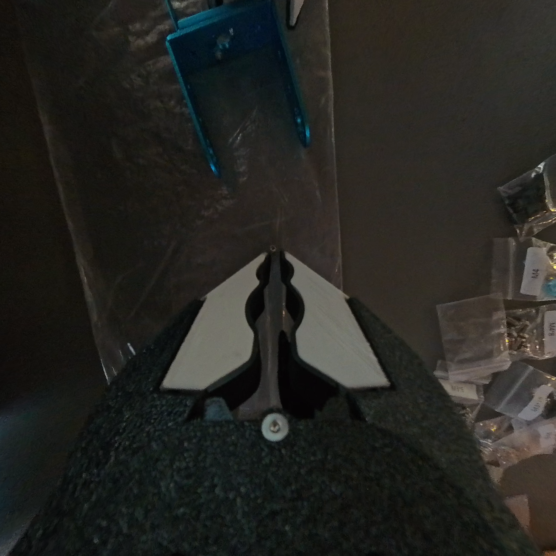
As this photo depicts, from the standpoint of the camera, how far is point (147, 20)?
0.133 metres

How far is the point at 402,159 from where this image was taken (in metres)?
0.147

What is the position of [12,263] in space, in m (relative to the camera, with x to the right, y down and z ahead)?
(-0.179, -0.009, 0.157)

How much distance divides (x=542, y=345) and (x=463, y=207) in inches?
4.54

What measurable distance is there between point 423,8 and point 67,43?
8.10 inches

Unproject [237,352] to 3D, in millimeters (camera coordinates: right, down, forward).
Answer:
(-13, 23, 73)

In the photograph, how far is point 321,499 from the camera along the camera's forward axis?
4.1 centimetres

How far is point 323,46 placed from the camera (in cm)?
13.6

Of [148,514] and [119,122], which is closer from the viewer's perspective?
[148,514]

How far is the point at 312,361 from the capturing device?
0.230 feet

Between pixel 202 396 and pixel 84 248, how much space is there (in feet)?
0.501

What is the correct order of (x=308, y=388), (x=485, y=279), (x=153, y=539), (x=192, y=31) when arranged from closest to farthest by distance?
(x=153, y=539)
(x=308, y=388)
(x=192, y=31)
(x=485, y=279)

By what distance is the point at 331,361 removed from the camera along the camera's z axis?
7.0cm

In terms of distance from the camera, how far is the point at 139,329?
0.544 ft

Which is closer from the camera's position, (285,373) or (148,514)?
(148,514)

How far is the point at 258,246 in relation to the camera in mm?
156

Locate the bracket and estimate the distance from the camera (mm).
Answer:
(249, 35), 126 mm

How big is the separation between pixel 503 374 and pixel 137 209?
0.280m
